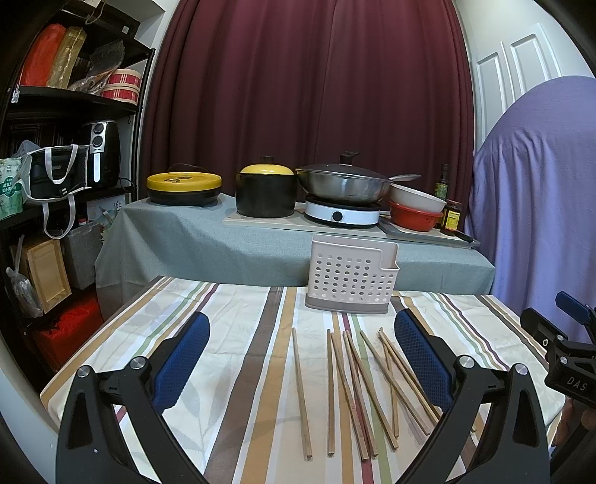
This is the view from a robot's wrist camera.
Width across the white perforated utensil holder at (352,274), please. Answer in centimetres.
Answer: 18.0 cm.
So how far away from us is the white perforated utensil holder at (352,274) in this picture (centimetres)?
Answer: 44.2 cm.
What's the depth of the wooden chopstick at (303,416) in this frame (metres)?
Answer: 0.227 m.
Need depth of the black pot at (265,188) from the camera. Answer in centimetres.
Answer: 69.4 cm.
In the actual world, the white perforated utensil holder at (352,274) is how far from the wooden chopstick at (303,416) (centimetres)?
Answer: 28.3 cm.
